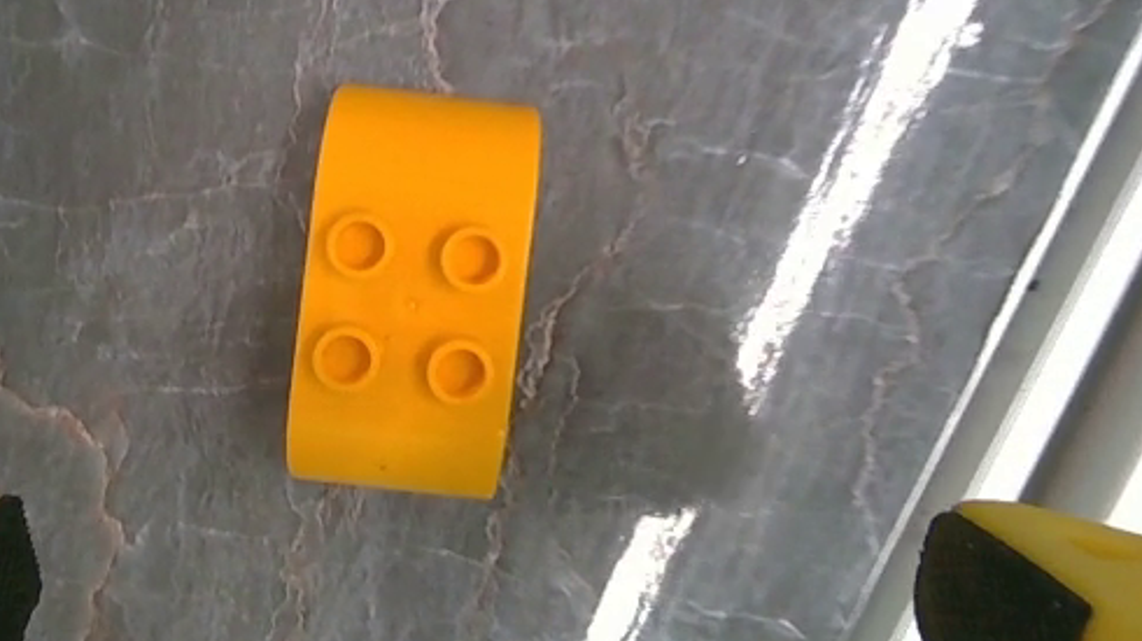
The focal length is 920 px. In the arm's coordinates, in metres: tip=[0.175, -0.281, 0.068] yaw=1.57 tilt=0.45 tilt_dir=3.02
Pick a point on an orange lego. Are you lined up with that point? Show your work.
Orange lego: at (416, 290)
Where the gripper would land: (466, 442)
Offset right in the image ~ -0.007 m
Offset up in the image ~ 0.022 m
Image right, in the arm's axes = (cos(yaw), sin(yaw)) = (cos(1.57), sin(1.57)) = (0.001, 1.000)
Image up, in the arm's axes = (-sin(yaw), cos(yaw)) = (-1.000, 0.001)
Move = offset right * image right + offset up * image up = -0.007 * (0.001, 1.000) + 0.022 * (-1.000, 0.001) = (-0.022, -0.007) m
New position = tip + move = (0.175, -0.281) + (-0.022, -0.007) = (0.153, -0.288) m
Length of the move = sqrt((-0.022)**2 + (-0.007)**2) = 0.023 m
Lined up (within 0.02 m)? 0.023 >= 0.02, so no
